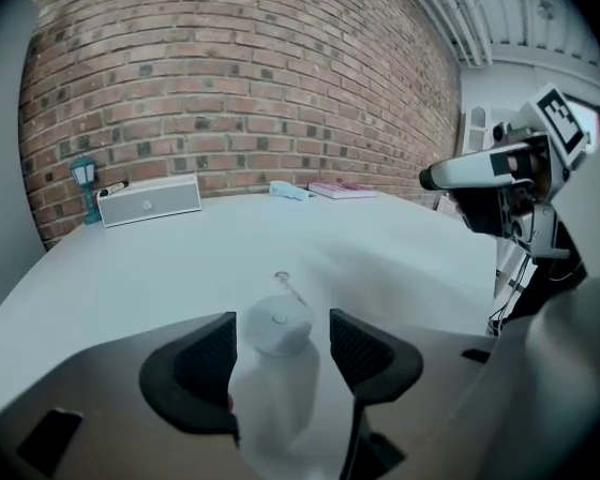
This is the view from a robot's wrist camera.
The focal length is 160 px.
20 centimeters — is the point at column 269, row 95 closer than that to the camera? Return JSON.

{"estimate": false}

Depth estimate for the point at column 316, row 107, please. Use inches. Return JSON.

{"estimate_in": 19.6}

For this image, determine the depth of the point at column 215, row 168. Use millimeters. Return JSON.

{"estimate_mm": 431}

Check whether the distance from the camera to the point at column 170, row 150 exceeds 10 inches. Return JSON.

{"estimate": true}

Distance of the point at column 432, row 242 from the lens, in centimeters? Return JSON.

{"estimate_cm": 30.8}

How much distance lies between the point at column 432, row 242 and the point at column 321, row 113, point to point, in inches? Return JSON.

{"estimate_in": 22.4}

